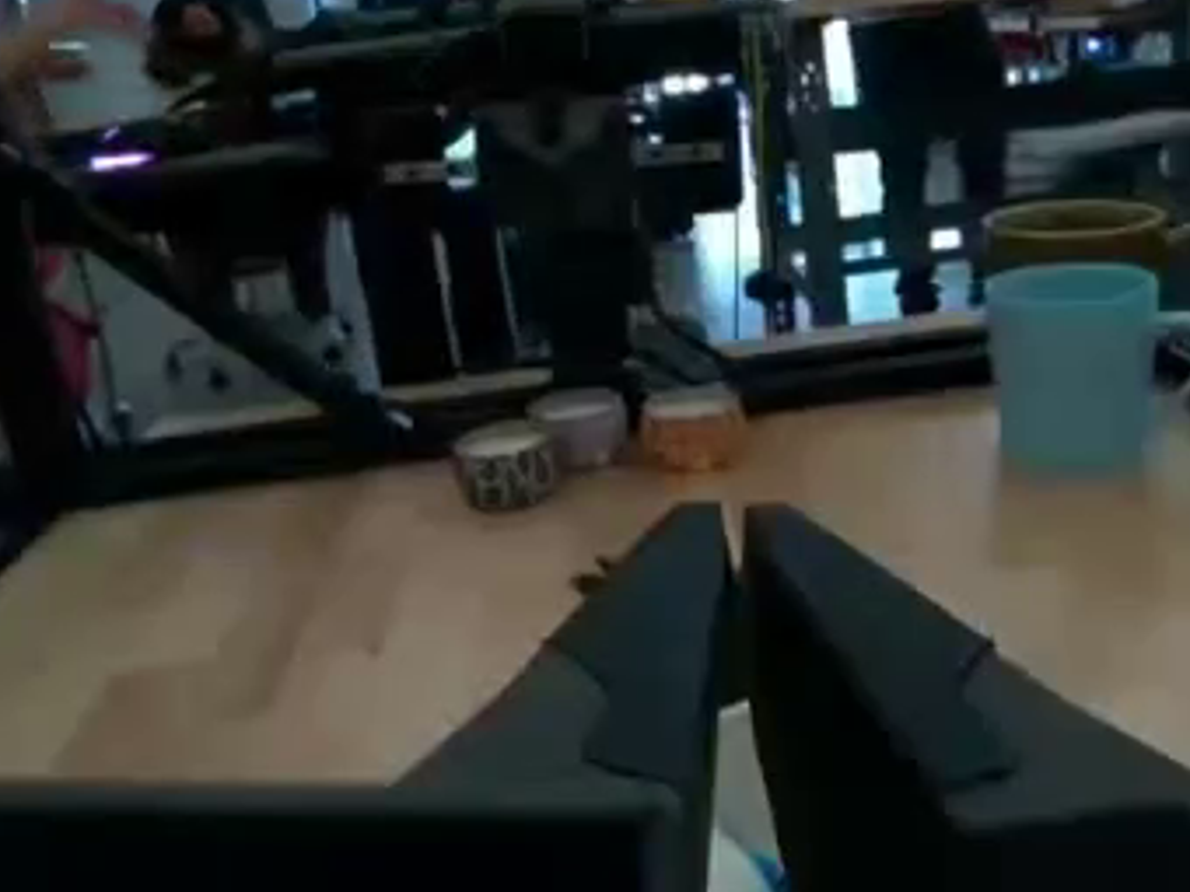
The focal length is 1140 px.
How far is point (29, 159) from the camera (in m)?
0.71
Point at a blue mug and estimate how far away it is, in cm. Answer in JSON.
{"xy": [1079, 323], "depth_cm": 58.3}
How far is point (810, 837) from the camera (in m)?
0.08
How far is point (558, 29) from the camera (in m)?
0.57
